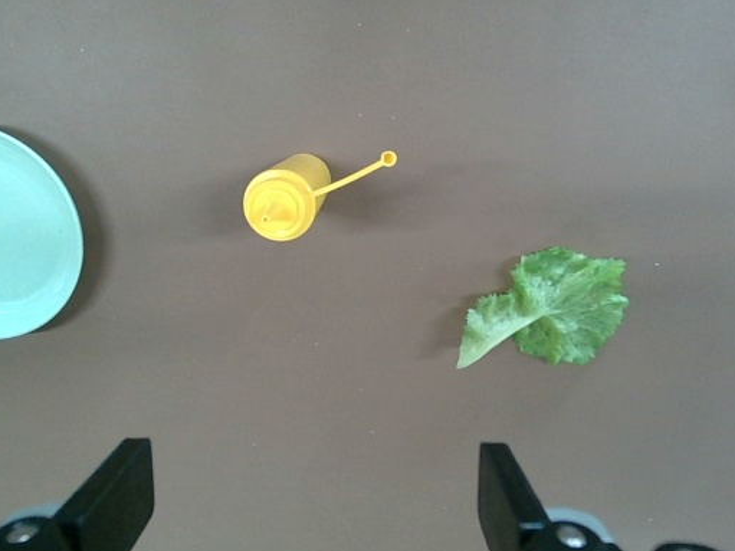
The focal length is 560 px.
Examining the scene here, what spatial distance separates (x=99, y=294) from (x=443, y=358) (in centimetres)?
33.4

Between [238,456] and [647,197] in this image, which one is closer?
[647,197]

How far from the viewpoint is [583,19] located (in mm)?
453

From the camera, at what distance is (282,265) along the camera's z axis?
1.688 feet

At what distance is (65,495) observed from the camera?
0.589 m

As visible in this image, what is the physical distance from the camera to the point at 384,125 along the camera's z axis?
1.567 ft

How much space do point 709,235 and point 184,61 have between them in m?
0.491

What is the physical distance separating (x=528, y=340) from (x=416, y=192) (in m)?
0.178

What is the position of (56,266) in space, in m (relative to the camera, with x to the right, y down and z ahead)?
(-0.285, -0.008, 0.503)

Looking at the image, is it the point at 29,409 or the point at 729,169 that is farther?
the point at 29,409

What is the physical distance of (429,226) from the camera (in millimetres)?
504

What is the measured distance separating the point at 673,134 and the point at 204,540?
24.19 inches

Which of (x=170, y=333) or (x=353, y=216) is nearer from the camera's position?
(x=353, y=216)

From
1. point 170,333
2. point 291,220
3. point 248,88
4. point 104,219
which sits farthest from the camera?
point 170,333

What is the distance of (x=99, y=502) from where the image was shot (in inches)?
4.71

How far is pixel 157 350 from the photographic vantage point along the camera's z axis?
539 mm

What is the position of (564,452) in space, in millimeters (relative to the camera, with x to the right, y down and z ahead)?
(200, 179, 574)

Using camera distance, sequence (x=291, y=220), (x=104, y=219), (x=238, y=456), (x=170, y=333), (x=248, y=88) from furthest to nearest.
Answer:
1. (x=238, y=456)
2. (x=170, y=333)
3. (x=104, y=219)
4. (x=248, y=88)
5. (x=291, y=220)

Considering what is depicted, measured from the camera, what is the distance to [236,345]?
0.538 metres

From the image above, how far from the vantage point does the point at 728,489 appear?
58.6cm

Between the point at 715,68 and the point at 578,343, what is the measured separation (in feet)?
0.865

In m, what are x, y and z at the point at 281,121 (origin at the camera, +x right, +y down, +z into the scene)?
(-0.075, -0.133, 0.476)

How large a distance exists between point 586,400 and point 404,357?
0.609ft
